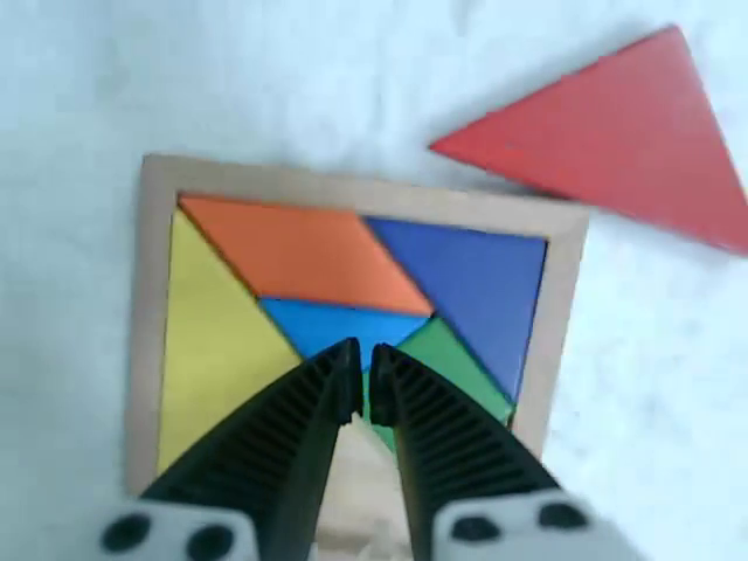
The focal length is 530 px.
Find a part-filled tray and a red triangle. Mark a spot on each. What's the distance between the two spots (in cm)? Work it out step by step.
Part-filled tray: at (150, 351), depth ~ 15.7 cm
Red triangle: at (608, 140), depth ~ 14.3 cm
Gap across the image ~ 14.3 cm
Depth gap = 15.7 - 14.3 = 1.4 cm
Straight-line distance = sqrt(gap across the image**2 + depth gap**2) = sqrt(14.3**2 + 1.4**2) = 14.4 cm
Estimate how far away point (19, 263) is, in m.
0.16
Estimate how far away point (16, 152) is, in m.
0.15
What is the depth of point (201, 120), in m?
0.15
